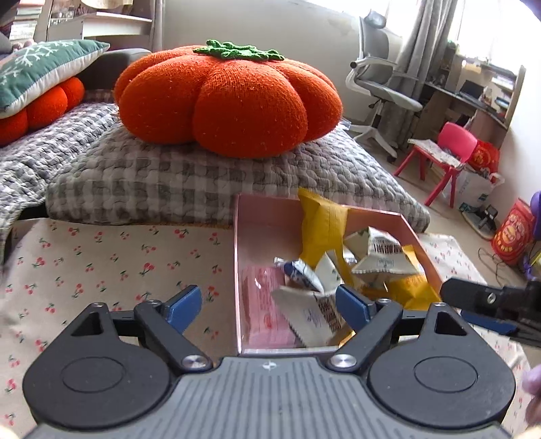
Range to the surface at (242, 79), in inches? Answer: approx. 9.9 inches
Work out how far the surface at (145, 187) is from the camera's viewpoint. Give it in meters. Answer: approx. 0.279 meters
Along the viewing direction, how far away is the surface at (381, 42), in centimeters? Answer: approx. 141.4 centimeters
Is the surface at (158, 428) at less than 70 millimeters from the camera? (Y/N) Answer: Y
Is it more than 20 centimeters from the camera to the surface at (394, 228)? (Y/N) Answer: Y
